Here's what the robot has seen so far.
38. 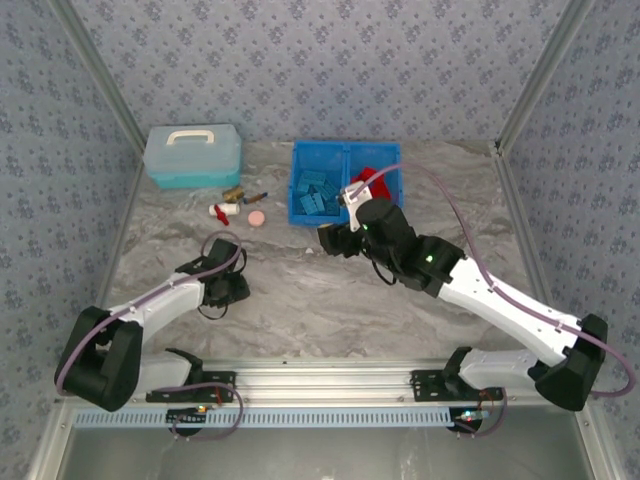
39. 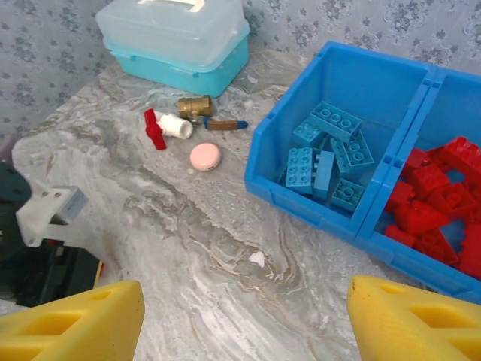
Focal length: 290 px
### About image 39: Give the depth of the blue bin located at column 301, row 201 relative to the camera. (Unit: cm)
35.1

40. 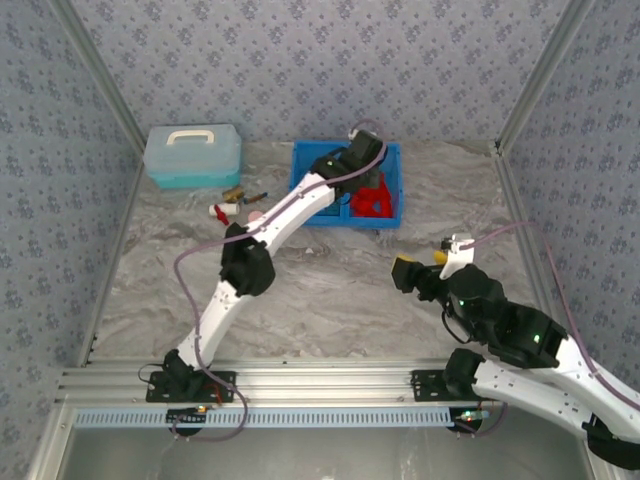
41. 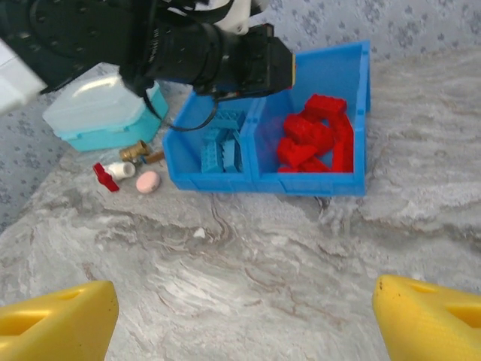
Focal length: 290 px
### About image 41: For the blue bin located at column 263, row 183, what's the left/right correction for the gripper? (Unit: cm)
right: 3.2

